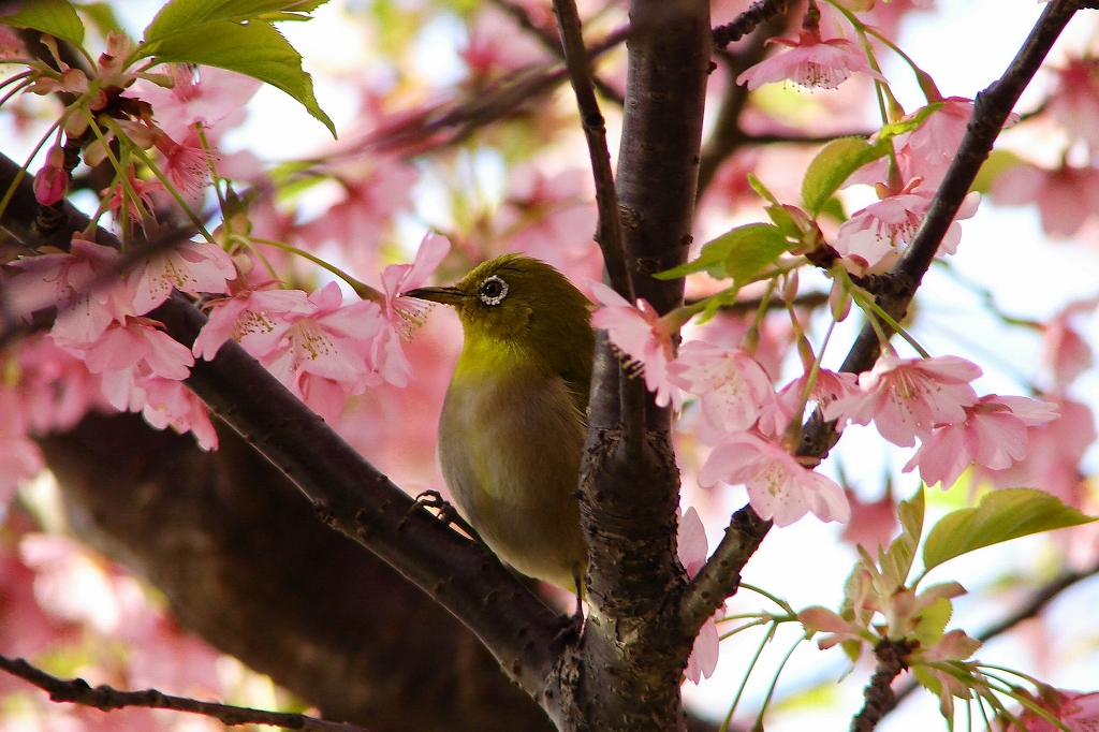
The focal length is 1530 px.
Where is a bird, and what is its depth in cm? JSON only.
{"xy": [519, 412], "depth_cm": 39.7}
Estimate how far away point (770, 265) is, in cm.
25.3
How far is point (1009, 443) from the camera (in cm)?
28.1
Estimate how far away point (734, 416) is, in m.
0.263
